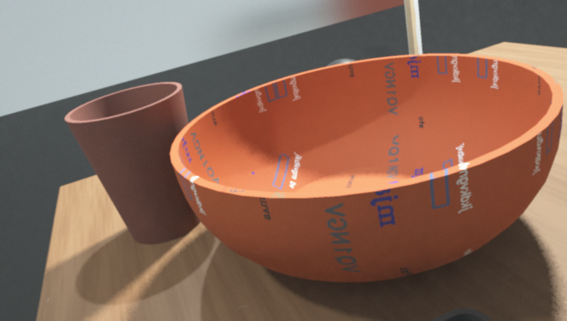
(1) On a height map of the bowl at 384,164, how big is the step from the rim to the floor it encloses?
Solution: 0.07 m
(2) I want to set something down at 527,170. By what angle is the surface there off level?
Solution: 85°
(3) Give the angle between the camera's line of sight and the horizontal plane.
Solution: 23°
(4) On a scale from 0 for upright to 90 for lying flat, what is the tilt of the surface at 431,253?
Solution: 26°
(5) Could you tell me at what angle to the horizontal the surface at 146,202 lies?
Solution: 83°
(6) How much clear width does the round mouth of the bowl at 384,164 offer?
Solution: 0.20 m
